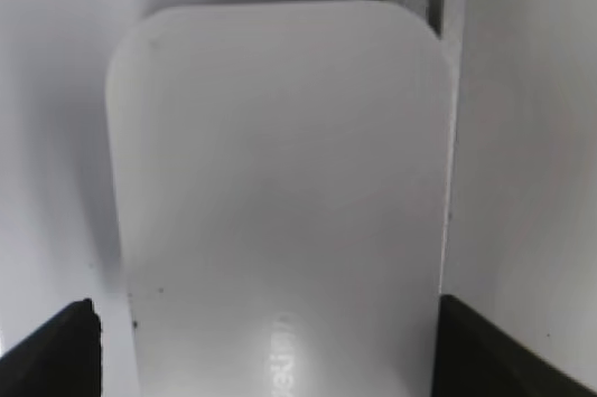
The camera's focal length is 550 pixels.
To center the eraser on the tool axis, the gripper moves 0.2 inches right and 0.9 inches up.
Looking through the camera, the eraser is about 4.2 inches away.
